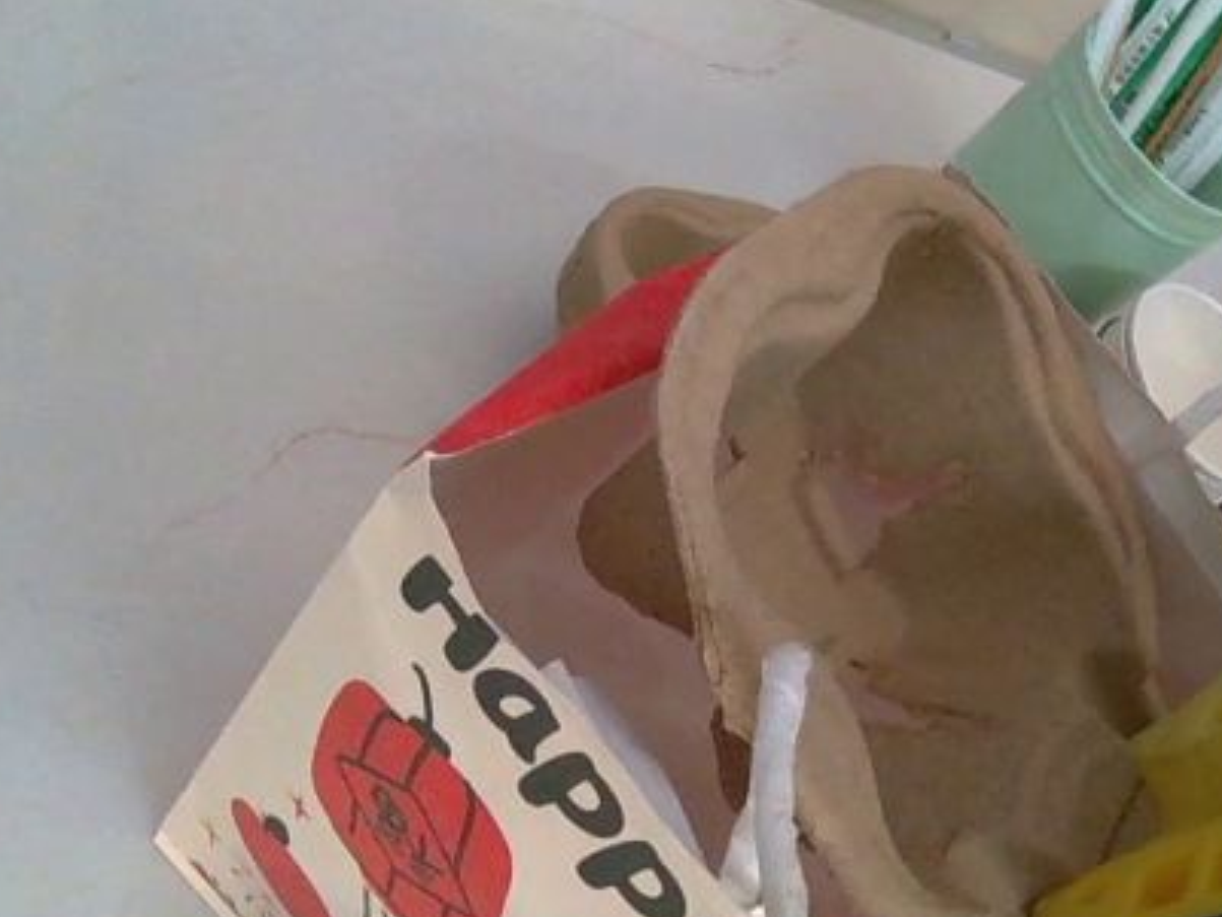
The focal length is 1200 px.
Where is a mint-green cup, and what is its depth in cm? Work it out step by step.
Location: (1055, 162)
Opposite edges: (1042, 74), (1194, 253)
Size in the image = √((1194 - 1042)² + (253 - 74)²) = 235 px
Actual size ≈ 9.4 cm
Depth = focal length × actual size / size in the image = 1200 × 9.4 / 235 = 48.0 cm
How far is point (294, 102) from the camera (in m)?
0.45
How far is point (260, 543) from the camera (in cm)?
38.2
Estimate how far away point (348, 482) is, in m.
0.41
